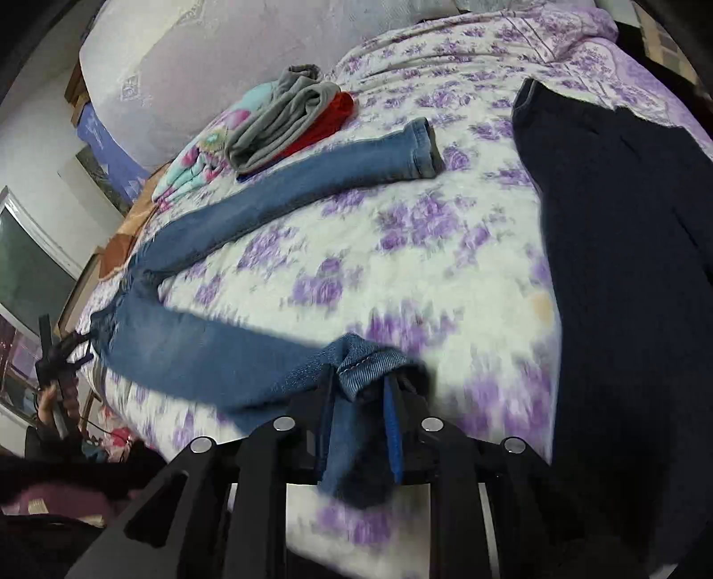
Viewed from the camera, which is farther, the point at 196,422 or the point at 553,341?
the point at 196,422

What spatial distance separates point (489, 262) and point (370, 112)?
383 millimetres

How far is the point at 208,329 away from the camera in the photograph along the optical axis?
20.8cm

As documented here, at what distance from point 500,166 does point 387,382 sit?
200 millimetres

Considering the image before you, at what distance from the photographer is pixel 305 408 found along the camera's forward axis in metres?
0.086

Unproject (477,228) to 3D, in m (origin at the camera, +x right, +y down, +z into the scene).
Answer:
(0.078, -0.049, 0.165)

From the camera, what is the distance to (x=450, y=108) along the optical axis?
285 mm

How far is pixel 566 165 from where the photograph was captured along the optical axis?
134 millimetres

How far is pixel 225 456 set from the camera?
6.5 cm

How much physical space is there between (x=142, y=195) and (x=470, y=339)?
4.108 ft

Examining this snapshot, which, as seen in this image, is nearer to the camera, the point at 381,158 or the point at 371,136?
the point at 381,158

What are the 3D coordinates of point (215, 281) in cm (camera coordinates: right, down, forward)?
(-16.0, -2.4, 27.7)

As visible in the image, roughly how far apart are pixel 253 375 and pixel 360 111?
460 millimetres

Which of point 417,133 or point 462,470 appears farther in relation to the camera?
point 417,133

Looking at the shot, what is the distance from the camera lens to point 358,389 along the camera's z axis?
111 mm

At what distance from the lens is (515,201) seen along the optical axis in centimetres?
16.2

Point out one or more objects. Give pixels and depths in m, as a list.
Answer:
- jeans (285, 187): 0.282 m

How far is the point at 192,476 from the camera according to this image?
0.163ft
